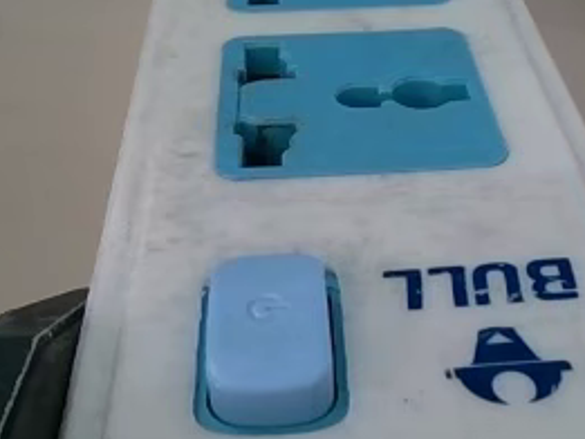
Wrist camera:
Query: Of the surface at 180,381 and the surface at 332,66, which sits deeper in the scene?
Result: the surface at 332,66
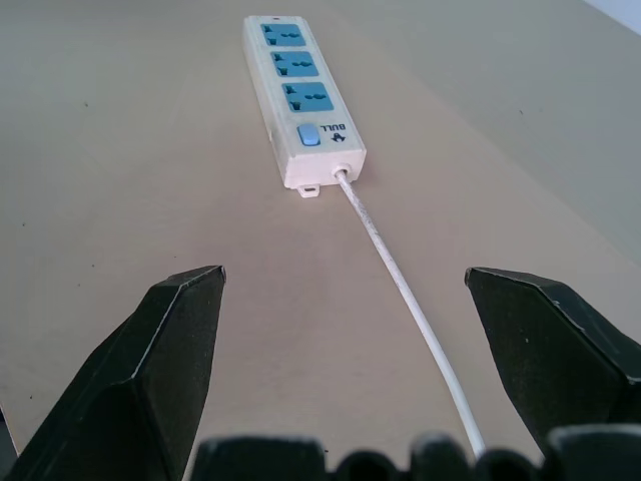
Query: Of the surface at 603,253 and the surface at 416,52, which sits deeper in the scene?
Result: the surface at 416,52
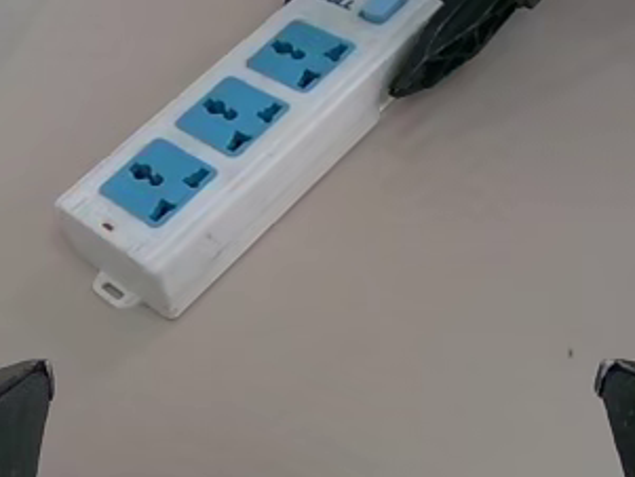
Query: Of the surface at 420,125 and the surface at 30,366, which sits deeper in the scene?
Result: the surface at 420,125
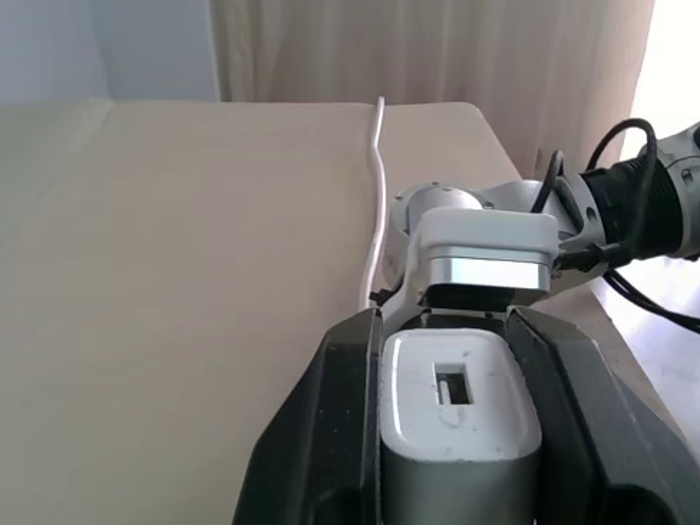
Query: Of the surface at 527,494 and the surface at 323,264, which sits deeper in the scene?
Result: the surface at 323,264
